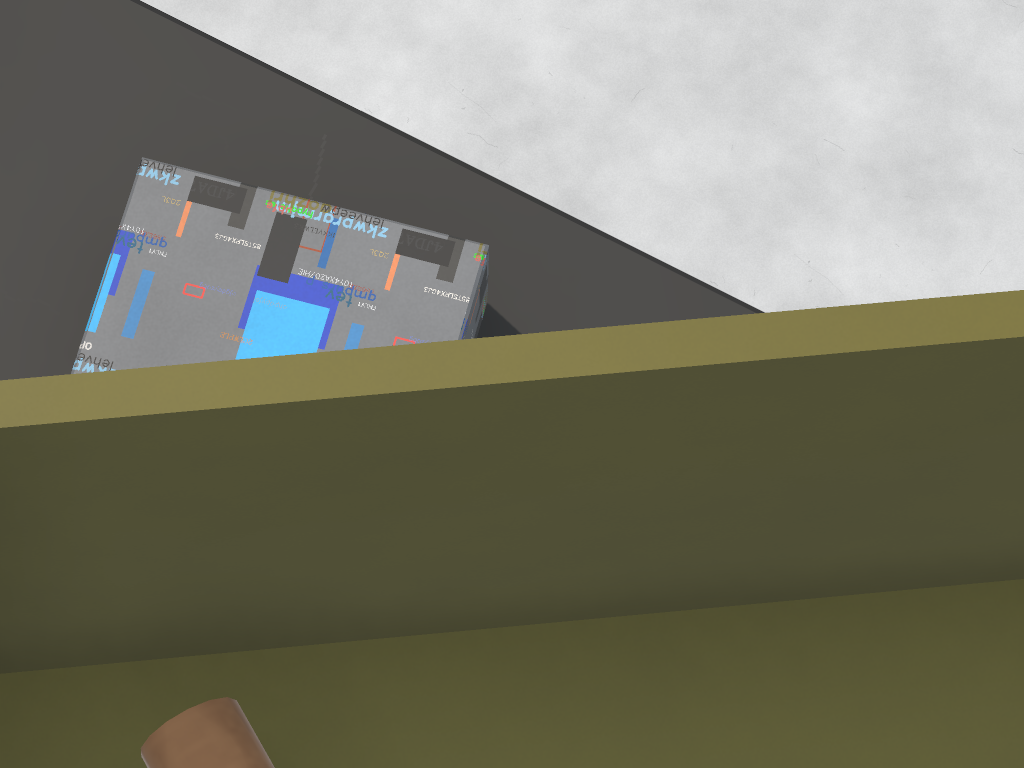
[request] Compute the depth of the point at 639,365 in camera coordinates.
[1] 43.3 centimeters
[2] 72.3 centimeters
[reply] 2
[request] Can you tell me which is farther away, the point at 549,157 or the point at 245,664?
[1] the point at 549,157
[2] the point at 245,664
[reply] 1
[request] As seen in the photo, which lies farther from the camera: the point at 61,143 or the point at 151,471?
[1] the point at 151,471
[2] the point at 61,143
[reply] 2
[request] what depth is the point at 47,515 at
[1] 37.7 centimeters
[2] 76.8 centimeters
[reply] 2
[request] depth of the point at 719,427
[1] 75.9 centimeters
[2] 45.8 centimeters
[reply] 1
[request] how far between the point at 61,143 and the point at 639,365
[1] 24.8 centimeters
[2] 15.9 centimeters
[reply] 1
